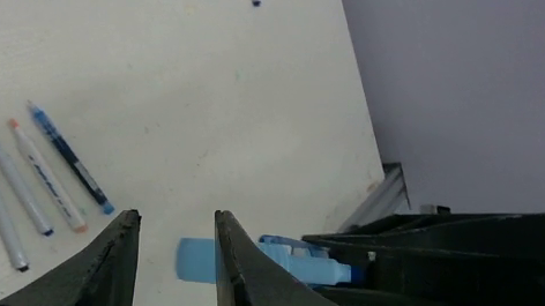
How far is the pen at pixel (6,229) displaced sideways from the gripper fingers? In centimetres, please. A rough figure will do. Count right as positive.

-14

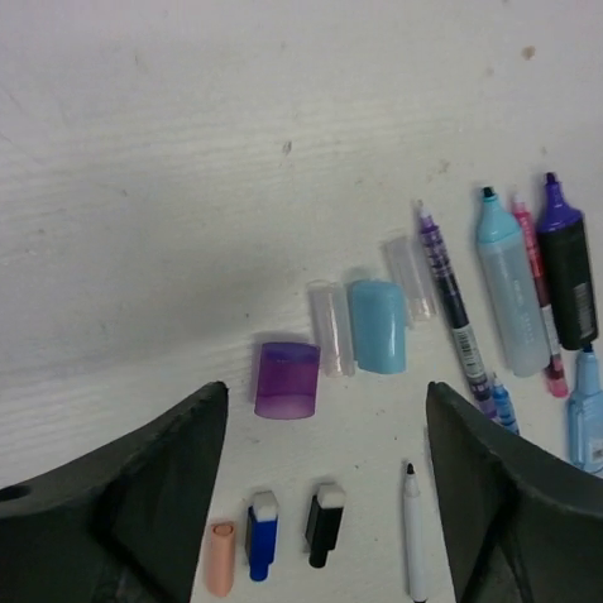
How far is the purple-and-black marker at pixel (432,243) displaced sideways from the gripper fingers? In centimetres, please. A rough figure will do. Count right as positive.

4

